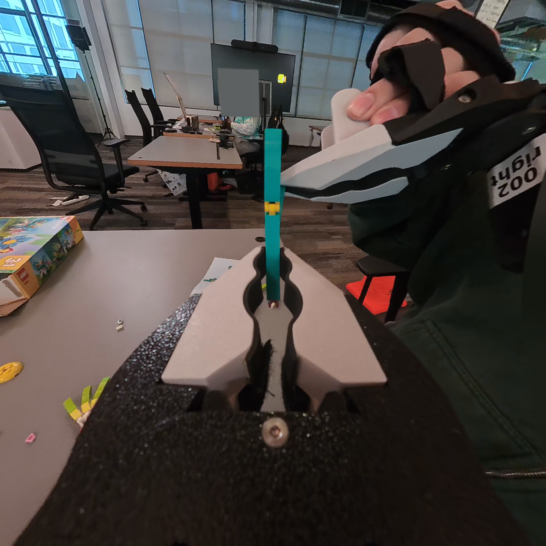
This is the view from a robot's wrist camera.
Input: Depth to the table at <124, 283>, please.
Output: 1.6 feet
Input: Check if point <0, 71> is closer to camera than point <347, 337>.
Output: no
Input: What's the distance to point <112, 1> from the camera position?
Output: 15.6 feet
Input: How far is point <526, 66> from me, looking through this camera?
Output: 15.0 feet
Input: What distance is point <441, 206> from the camera at?
Output: 0.9 feet
Input: In terms of distance from the camera, does point <481, 150> exceed point <531, 11>?
Output: no
Input: How far does point <531, 11> sit from point <112, 1>?
Output: 25.0 feet
